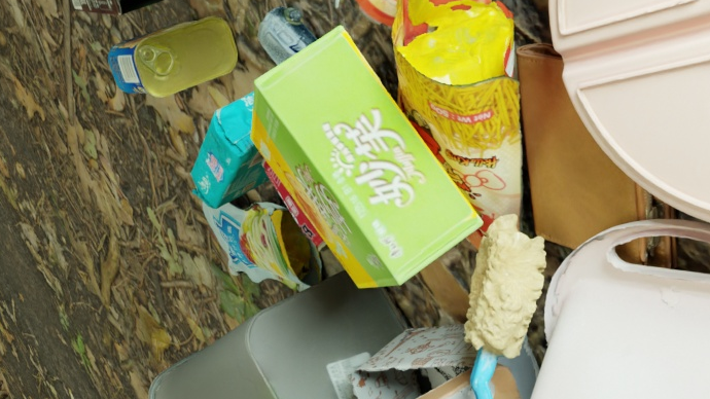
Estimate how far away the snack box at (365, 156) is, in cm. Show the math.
Edges: (278, 63), (425, 267)
Actual span: about 18.1 cm
Apparent span = sqrt((425 - 278)^2 + (267 - 63)^2) = 251 px
Focal length: about 940 px
Depth = focal length * actual span / apparent span = 940 * 18.1 / 251 = 67.8 cm
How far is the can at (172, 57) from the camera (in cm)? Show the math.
Edges: (114, 79), (234, 38)
Actual span: about 12.3 cm
Apparent span = sqrt((234 - 114)^2 + (79 - 38)^2) = 127 px
Depth = focal length * actual span / apparent span = 940 * 12.3 / 127 = 91.0 cm
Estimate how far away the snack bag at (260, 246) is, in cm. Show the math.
Edges: (201, 202), (317, 281)
Actual span: about 14.9 cm
Apparent span = sqrt((317 - 201)^2 + (281 - 202)^2) = 140 px
Depth = focal length * actual span / apparent span = 940 * 14.9 / 140 = 100.0 cm
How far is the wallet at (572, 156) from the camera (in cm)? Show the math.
Edges: (525, 45), (668, 267)
Actual span: about 16.2 cm
Apparent span = sqrt((668 - 525)^2 + (267 - 45)^2) = 264 px
Depth = focal length * actual span / apparent span = 940 * 16.2 / 264 = 57.7 cm
